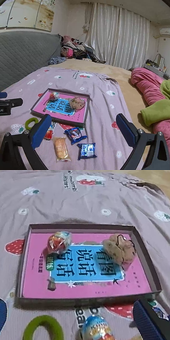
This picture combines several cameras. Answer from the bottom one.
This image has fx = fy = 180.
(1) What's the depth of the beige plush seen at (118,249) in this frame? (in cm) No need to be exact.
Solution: 41 centimeters
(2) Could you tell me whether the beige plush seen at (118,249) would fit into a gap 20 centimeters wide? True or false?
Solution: true
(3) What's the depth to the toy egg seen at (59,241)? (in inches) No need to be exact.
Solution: 16 inches
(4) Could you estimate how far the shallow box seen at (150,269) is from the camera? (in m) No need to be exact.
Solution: 0.40 meters
